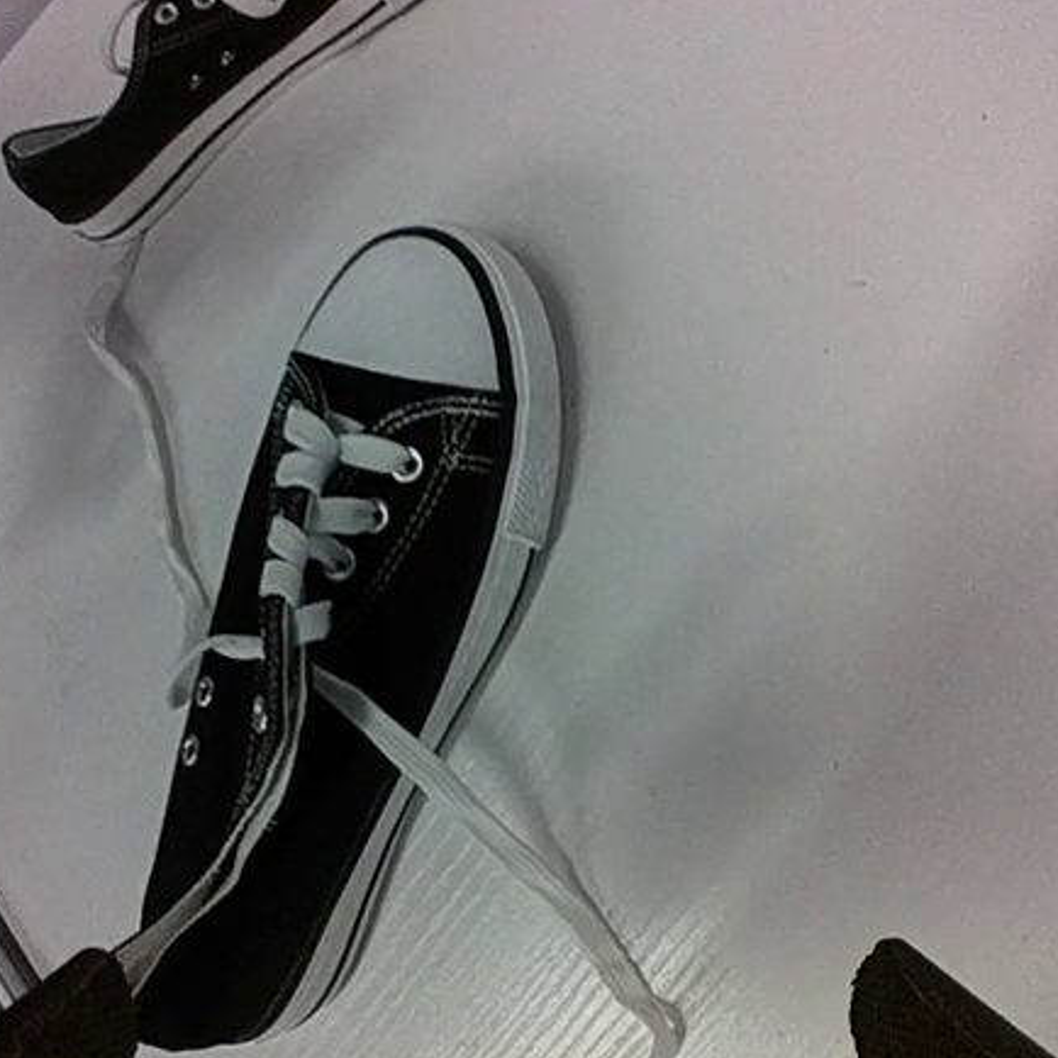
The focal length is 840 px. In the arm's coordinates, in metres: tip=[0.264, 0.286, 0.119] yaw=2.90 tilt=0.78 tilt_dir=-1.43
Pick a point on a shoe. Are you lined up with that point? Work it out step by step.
Shoe: pixel (223, 52)
Spot straight below the gripper: (670, 883)
Error right in the picture ≈ -0.152 m
Error up in the picture ≈ 0.317 m
Picture right, in the arm's axes = (cos(yaw), sin(yaw)) = (cos(2.90), sin(2.90)) = (-0.971, 0.239)
Picture up, in the arm's axes = (-sin(yaw), cos(yaw)) = (-0.239, -0.971)
Move = error right × picture right + error up × picture up = -0.152 × (-0.971, 0.239) + 0.317 × (-0.239, -0.971) = (0.072, -0.344) m
Target = tip + move = (0.264, 0.286) + (0.072, -0.344) = (0.336, -0.058) m
Distance to move = √(0.072² + (-0.344)²) = 0.351 m
Lined up (within 0.02 m)? 0.351 ≥ 0.02, so no
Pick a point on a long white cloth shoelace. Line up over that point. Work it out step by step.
Long white cloth shoelace: pixel (335, 442)
Spot straight below the gripper: (670, 883)
Error right in the picture ≈ -0.075 m
Error up in the picture ≈ 0.115 m
Picture right, in the arm's axes = (cos(yaw), sin(yaw)) = (cos(2.90), sin(2.90)) = (-0.971, 0.239)
Picture up, in the arm's axes = (-sin(yaw), cos(yaw)) = (-0.239, -0.971)
Move = error right × picture right + error up × picture up = -0.075 × (-0.971, 0.239) + 0.115 × (-0.239, -0.971) = (0.045, -0.130) m
Target = tip + move = (0.264, 0.286) + (0.045, -0.130) = (0.309, 0.156) m
Distance to move = √(0.045² + (-0.130)²) = 0.138 m
Lined up to begin with (within 0.02 m)? 0.138 ≥ 0.02, so no
